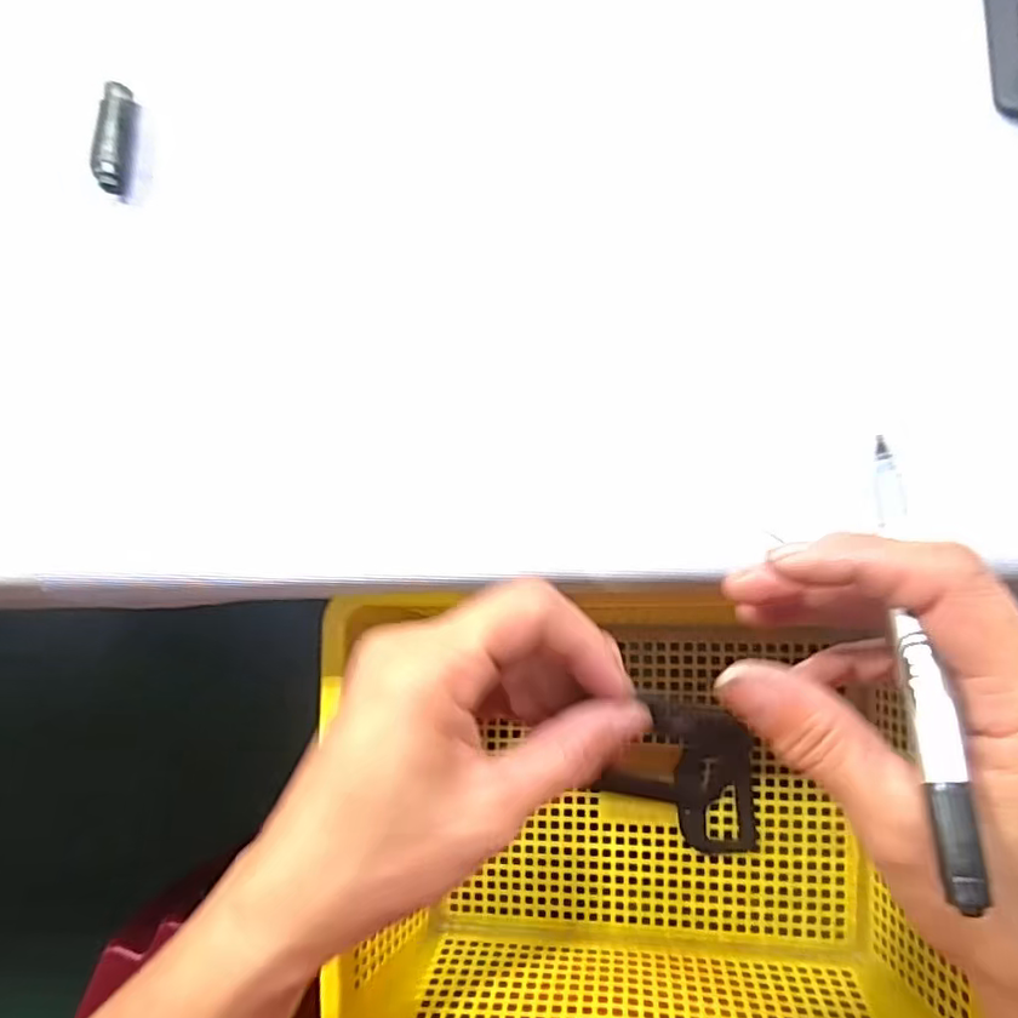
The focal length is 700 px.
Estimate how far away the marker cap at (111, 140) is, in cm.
27.6
